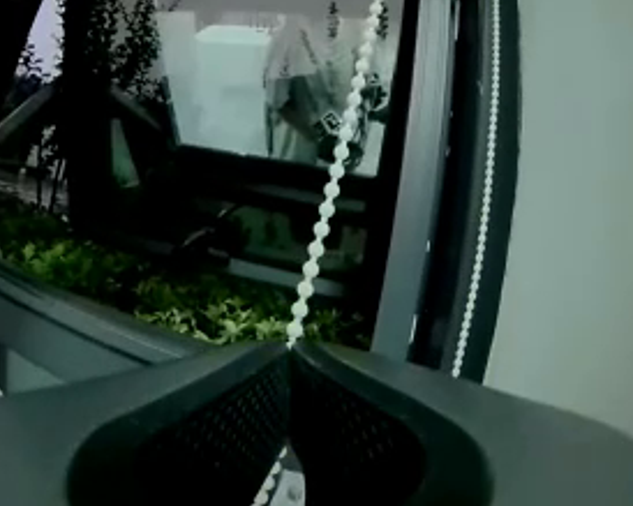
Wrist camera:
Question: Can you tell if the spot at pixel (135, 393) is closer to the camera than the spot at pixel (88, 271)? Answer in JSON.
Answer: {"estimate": true}

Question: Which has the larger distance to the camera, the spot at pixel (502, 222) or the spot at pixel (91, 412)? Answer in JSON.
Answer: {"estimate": "spot at pixel (502, 222)"}

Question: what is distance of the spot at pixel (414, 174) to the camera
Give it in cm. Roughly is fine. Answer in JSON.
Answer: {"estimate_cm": 28}

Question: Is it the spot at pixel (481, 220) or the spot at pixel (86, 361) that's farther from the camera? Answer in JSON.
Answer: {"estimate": "spot at pixel (86, 361)"}

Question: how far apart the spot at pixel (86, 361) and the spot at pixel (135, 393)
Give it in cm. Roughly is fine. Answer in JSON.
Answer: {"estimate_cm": 35}

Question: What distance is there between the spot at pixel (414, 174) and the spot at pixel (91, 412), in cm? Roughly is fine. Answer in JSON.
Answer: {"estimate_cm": 27}

